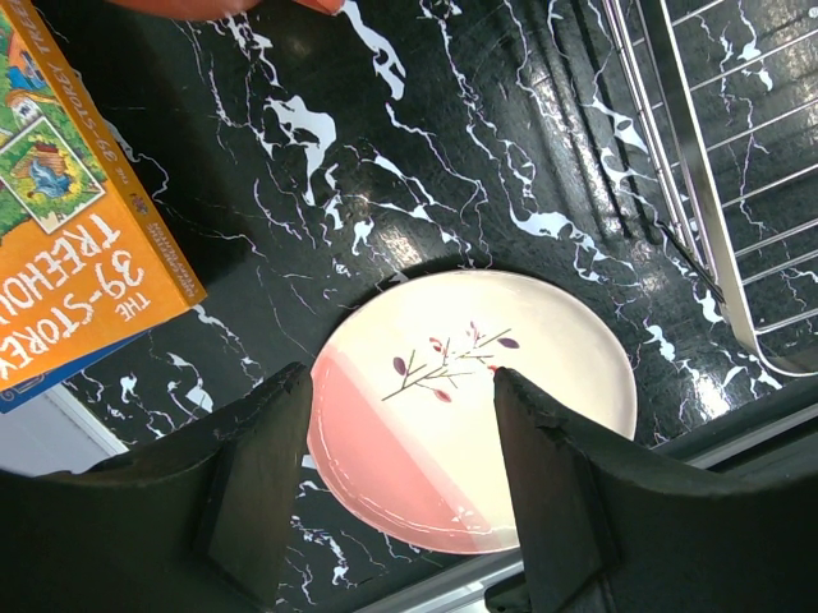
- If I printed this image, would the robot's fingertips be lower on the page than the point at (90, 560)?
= no
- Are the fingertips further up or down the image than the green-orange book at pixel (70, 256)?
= down
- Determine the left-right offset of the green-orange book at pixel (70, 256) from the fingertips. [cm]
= left by 16.0
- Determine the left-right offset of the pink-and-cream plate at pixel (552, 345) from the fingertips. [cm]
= right by 8.6
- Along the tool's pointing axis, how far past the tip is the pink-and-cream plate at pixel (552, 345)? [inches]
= 3.8
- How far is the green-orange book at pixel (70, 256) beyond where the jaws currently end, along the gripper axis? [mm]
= 89
